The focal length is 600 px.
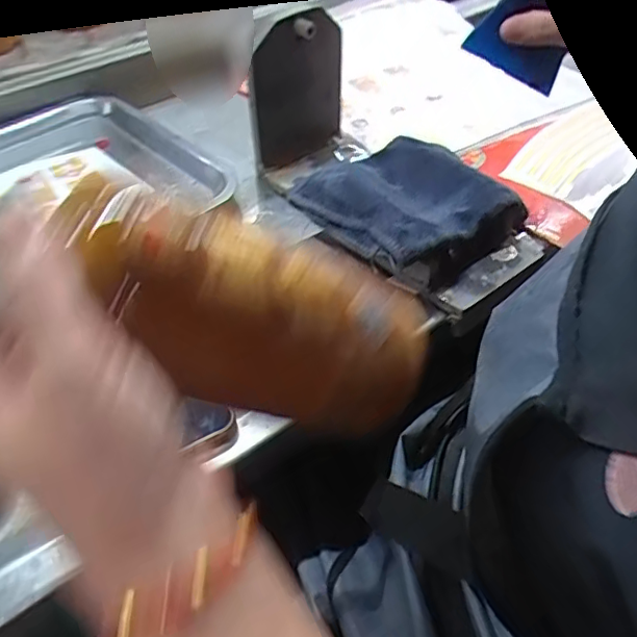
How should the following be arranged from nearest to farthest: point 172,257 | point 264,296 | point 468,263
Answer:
point 172,257, point 264,296, point 468,263

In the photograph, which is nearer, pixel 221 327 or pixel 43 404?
pixel 43 404

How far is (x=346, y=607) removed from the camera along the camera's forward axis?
369 millimetres

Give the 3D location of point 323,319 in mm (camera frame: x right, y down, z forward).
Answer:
(2, 0, 241)

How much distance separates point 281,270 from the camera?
0.773 feet

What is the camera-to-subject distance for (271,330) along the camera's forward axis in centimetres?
22.5

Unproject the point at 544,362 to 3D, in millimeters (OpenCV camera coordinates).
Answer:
(81, 16, 212)

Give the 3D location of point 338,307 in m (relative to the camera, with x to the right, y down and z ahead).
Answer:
(0.009, -0.005, 0.249)

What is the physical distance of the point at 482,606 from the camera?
11.87 inches

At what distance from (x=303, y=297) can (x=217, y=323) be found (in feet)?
0.14

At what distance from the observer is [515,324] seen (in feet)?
0.87

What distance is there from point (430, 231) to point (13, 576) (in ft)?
1.09

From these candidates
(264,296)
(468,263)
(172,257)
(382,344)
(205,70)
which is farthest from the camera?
(205,70)

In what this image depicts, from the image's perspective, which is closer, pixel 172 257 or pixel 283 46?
pixel 172 257

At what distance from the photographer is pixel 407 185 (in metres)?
0.50

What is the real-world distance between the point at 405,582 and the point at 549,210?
0.38 meters

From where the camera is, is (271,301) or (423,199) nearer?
(271,301)

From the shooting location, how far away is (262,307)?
0.733 ft

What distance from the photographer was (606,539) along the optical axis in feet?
0.51

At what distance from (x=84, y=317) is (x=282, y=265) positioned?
8.2cm

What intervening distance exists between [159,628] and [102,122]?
57.5cm

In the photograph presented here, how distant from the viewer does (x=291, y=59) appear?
51.5 centimetres

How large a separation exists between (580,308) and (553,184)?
391mm
